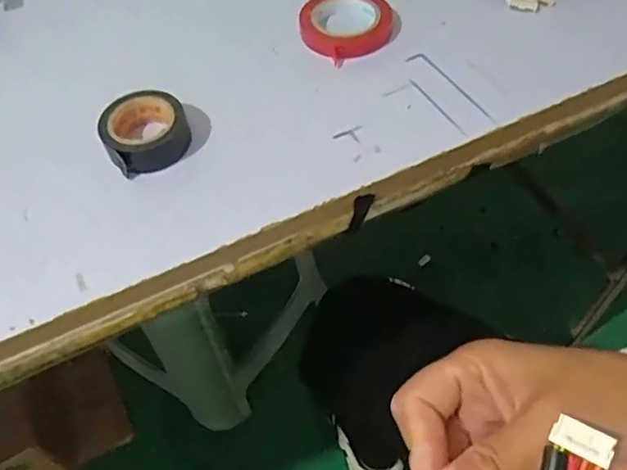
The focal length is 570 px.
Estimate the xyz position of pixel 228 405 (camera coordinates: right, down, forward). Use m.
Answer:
(-0.146, 0.293, 0.983)

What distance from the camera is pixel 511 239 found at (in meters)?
1.10

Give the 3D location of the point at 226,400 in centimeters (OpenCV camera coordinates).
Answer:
(-14.9, 28.4, 98.2)

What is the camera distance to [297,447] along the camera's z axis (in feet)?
3.16

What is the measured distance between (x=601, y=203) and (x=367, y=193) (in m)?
0.87

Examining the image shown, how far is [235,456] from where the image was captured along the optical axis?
0.97 metres

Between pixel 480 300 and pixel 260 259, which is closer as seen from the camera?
pixel 260 259

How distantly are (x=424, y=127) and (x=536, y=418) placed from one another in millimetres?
404

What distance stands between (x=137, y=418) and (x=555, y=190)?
2.767ft

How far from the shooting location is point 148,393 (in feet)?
3.34

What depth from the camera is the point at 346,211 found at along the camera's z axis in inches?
12.21

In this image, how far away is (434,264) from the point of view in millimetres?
1182

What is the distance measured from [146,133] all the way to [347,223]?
0.13 m

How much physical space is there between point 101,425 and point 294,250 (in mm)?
803

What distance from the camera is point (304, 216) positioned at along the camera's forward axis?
30.0cm

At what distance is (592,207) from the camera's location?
1.03 metres

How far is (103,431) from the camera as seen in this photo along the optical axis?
3.161ft

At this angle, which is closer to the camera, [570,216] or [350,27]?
[350,27]

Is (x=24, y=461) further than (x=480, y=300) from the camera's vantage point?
No

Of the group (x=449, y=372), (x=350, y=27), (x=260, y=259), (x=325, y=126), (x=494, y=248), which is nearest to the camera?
(x=449, y=372)

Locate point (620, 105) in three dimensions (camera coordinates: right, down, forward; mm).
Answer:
(189, -80, 353)

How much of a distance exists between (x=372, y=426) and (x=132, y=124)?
0.58 metres

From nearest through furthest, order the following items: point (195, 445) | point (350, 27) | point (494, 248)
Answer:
point (350, 27)
point (195, 445)
point (494, 248)
